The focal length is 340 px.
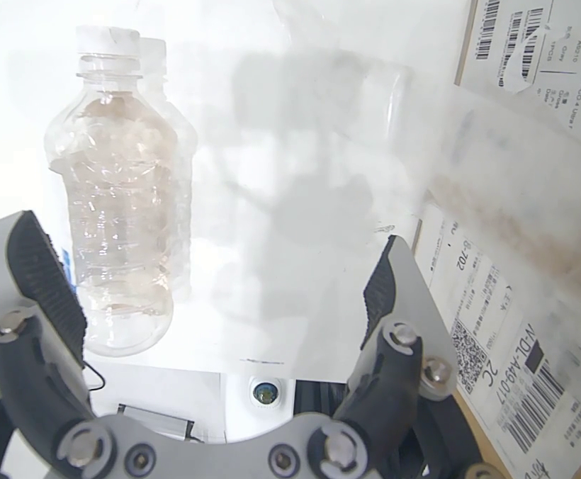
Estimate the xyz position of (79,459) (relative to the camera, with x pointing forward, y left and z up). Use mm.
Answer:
(51, 35, -38)

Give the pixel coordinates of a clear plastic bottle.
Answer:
[114,198]

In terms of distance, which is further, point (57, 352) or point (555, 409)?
point (555, 409)

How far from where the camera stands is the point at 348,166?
0.22 meters

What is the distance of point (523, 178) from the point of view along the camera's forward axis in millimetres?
155

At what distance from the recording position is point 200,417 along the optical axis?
3.986ft

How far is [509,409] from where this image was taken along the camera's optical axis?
156 mm

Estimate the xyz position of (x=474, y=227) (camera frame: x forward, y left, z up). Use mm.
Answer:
(186, -90, 6)

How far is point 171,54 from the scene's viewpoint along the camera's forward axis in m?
0.17

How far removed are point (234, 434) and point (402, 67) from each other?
2.671ft

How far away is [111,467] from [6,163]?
226 mm

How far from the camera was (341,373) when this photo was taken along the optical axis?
0.31m

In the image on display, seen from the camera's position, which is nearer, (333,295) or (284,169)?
(284,169)

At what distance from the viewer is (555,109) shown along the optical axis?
0.14 m

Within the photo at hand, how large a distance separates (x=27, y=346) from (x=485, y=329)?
0.603 feet

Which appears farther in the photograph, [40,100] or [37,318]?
[40,100]

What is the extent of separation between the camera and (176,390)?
1.16m

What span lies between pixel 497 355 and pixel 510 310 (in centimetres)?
2.2
